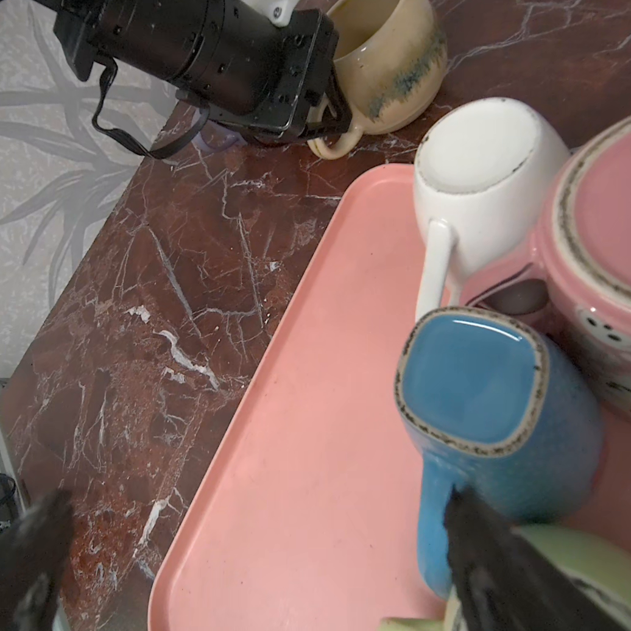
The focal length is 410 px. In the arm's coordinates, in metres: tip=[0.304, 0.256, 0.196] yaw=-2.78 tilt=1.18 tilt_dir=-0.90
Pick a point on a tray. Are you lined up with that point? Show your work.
Tray: pixel (291, 556)
Going straight down, the gripper lands at: (415, 540)
Offset right in the image ≈ -0.103 m
Offset up in the image ≈ 0.000 m
Image right, in the arm's axes = (cos(yaw), sin(yaw)) = (cos(-2.78), sin(-2.78)) = (-0.935, -0.354)
Image up, in the arm's axes = (-sin(yaw), cos(yaw)) = (0.354, -0.935)
Move = offset right × image right + offset up × image up = -0.103 × (-0.935, -0.354) + 0.000 × (0.354, -0.935) = (0.096, 0.036) m
Goal = tip + move = (0.304, 0.256) + (0.096, 0.036) = (0.400, 0.292) m
Length of the move = √(0.096² + 0.036²) = 0.103 m
Lined up (within 0.02 m)? 0.103 ≥ 0.02, so no
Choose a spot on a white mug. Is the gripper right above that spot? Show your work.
White mug: pixel (490, 158)
Going straight down, the gripper lands at: (415, 540)
Offset right in the image ≈ 0.079 m
Offset up in the image ≈ 0.132 m
Image right, in the arm's axes = (cos(yaw), sin(yaw)) = (cos(-2.78), sin(-2.78)) = (-0.935, -0.354)
Image up, in the arm's axes = (-sin(yaw), cos(yaw)) = (0.354, -0.935)
Move = offset right × image right + offset up × image up = 0.079 × (-0.935, -0.354) + 0.132 × (0.354, -0.935) = (-0.027, -0.151) m
Goal = tip + move = (0.304, 0.256) + (-0.027, -0.151) = (0.277, 0.105) m
Length of the move = √((-0.027)² + (-0.151)²) = 0.153 m
Lined up (within 0.02 m)? 0.153 ≥ 0.02, so no
